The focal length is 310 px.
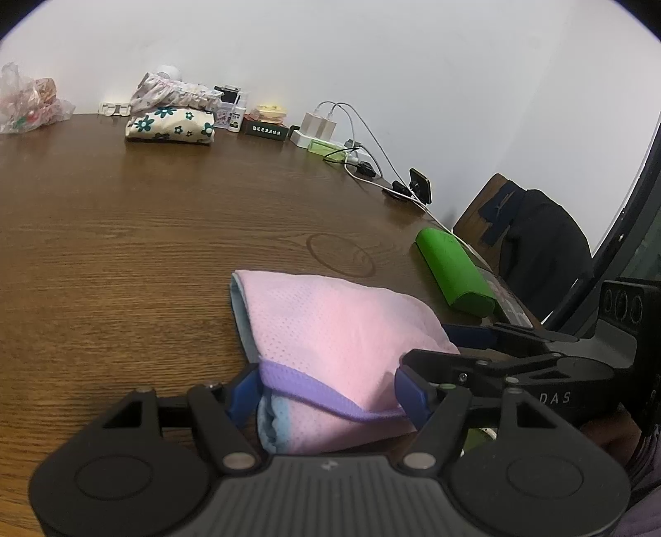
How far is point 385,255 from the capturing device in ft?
1.191

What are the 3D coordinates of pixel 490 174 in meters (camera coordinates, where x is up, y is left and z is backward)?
(0.555, -0.715, -1.163)

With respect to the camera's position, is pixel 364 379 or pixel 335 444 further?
pixel 364 379

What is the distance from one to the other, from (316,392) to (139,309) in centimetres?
12.6

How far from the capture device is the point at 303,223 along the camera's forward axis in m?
0.343

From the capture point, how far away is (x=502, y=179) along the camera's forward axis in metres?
0.880

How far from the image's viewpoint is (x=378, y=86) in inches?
29.12

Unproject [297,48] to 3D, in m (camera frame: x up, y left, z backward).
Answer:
(0.634, 0.085, -0.583)

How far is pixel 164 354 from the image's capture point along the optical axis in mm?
152

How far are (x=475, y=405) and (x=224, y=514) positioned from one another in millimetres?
81

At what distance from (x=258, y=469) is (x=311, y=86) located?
0.866 m

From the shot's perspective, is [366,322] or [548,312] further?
[548,312]

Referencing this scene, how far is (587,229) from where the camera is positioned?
2.753 feet

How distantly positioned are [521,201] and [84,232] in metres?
1.061

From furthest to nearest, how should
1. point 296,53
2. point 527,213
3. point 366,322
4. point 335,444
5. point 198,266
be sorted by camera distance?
point 527,213 → point 296,53 → point 198,266 → point 366,322 → point 335,444

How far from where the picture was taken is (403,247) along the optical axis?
40.6cm

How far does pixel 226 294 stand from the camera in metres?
0.208

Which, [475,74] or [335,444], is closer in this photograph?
[335,444]

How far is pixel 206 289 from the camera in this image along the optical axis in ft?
0.669

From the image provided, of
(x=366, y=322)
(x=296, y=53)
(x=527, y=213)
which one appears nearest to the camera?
(x=366, y=322)

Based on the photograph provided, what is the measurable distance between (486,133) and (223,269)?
123.7 centimetres

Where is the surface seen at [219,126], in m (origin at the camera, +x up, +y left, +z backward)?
(0.390, 0.253, -0.586)

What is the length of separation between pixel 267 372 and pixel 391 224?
38.4 cm
